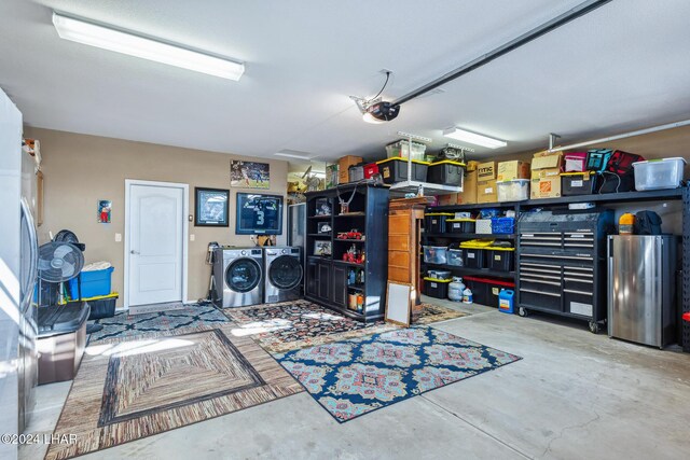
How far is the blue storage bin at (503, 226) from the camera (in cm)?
556.6
